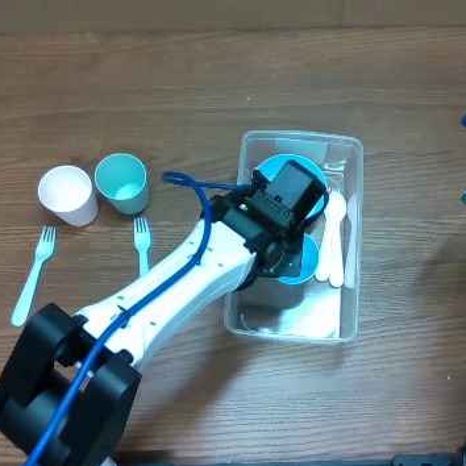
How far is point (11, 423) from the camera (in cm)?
45.6
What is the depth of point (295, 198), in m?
0.642
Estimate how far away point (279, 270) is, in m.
0.759
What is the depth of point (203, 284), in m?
0.515
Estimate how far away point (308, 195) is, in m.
0.664
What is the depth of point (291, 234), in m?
0.763
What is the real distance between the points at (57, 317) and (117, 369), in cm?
6.1
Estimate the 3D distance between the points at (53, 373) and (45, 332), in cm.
6.5
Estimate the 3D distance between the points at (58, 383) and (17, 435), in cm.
4.6
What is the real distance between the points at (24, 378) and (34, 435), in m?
0.044
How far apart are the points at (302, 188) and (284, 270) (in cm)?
15.0
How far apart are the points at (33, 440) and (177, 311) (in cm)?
14.3
